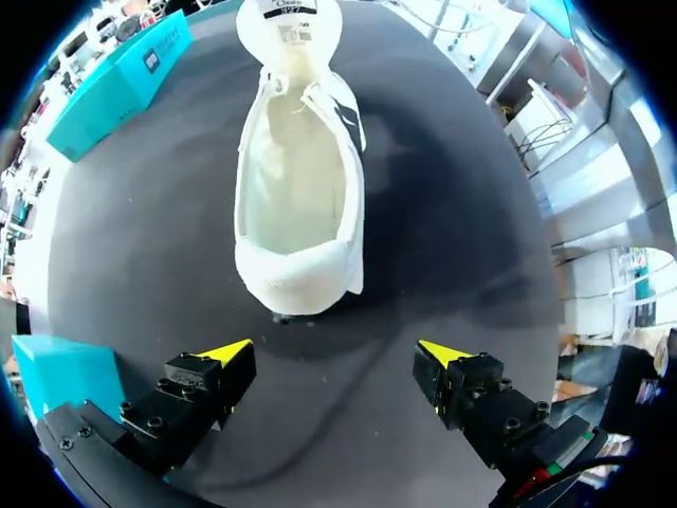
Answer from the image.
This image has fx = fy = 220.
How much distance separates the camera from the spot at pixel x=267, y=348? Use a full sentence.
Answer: The distance from the camera to the spot at pixel x=267, y=348 is 18.4 cm.
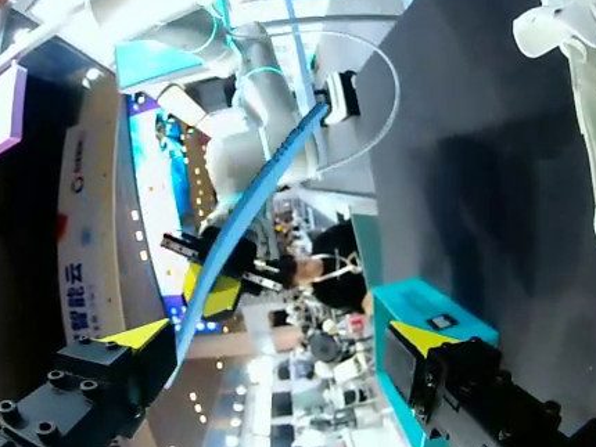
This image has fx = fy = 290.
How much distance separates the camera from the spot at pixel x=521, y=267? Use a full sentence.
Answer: The distance from the camera to the spot at pixel x=521, y=267 is 34.5 cm.
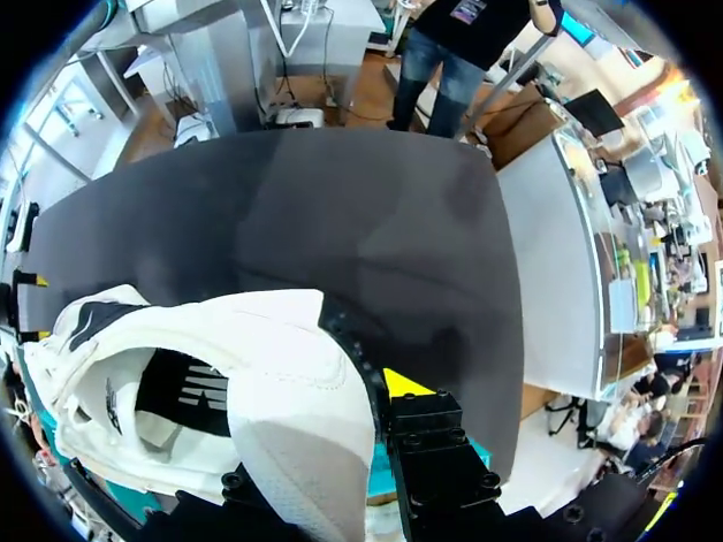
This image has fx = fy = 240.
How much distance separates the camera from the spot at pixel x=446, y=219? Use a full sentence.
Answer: The distance from the camera to the spot at pixel x=446, y=219 is 48.0 cm.
